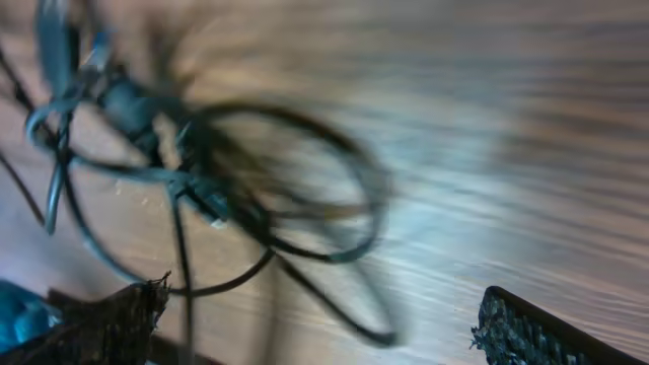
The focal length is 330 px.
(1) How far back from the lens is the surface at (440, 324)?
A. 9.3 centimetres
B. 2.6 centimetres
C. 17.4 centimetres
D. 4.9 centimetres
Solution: C.
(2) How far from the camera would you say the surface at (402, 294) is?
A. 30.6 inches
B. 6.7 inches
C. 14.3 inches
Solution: B.
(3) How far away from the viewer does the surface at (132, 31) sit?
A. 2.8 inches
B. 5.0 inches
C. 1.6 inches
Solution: B.
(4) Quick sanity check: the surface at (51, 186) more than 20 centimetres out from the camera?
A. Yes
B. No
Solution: A.
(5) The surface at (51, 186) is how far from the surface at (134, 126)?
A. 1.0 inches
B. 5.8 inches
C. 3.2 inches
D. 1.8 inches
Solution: B.
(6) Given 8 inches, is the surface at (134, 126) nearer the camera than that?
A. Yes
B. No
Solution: A.
